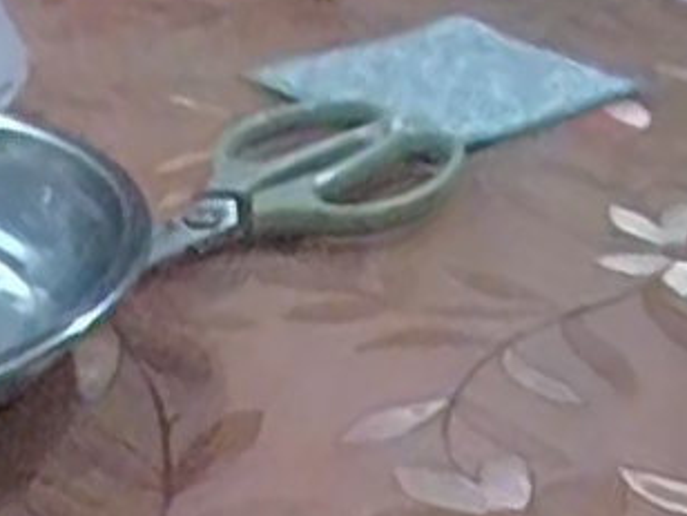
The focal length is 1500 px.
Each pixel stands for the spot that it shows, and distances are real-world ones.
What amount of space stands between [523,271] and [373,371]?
0.337ft

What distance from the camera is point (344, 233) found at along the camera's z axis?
0.591 metres

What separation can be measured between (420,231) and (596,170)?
121mm

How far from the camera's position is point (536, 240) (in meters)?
0.612

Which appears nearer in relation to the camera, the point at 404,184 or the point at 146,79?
the point at 404,184

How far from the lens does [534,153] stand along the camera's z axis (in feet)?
2.220

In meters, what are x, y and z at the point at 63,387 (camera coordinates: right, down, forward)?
(-0.089, 0.041, 0.482)

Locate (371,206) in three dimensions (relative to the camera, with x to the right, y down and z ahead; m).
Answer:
(0.011, -0.021, 0.606)

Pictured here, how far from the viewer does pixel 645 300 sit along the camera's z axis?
1.865ft

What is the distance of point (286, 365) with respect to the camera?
50.5 cm

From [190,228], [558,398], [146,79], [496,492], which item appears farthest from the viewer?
[146,79]

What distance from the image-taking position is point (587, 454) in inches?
18.41

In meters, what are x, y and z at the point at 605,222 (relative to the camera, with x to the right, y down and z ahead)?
(0.110, -0.015, 0.628)

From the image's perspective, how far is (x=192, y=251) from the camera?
0.577 meters

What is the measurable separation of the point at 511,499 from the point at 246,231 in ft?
0.604

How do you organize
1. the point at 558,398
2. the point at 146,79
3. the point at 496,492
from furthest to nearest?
1. the point at 146,79
2. the point at 558,398
3. the point at 496,492

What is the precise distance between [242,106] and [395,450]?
11.34 inches

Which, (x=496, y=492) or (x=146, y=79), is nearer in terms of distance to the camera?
(x=496, y=492)

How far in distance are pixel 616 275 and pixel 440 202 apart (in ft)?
0.266

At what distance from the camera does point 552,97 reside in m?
0.737

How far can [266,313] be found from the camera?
53.6 centimetres

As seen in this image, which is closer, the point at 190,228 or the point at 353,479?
the point at 353,479

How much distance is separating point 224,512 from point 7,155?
182 millimetres
